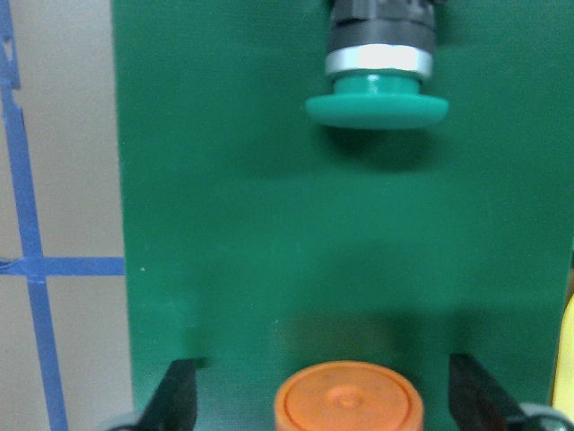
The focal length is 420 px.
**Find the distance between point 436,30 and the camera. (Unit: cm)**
12.4 cm

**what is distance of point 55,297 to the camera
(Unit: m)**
0.219 m

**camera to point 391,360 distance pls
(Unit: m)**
0.146 m

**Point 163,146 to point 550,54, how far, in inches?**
4.8 in

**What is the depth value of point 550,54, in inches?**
4.9 in

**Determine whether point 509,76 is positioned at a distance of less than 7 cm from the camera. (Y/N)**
N

